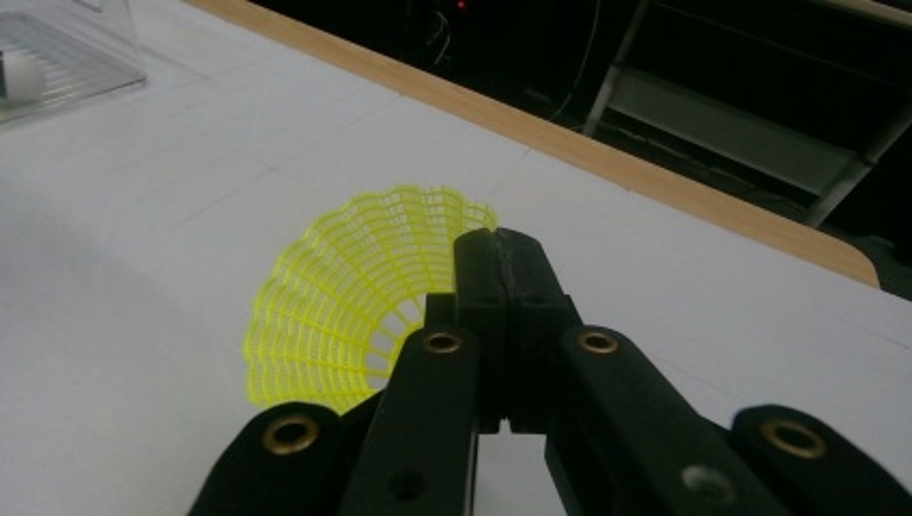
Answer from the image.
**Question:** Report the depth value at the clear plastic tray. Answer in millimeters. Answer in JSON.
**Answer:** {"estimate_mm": 285}

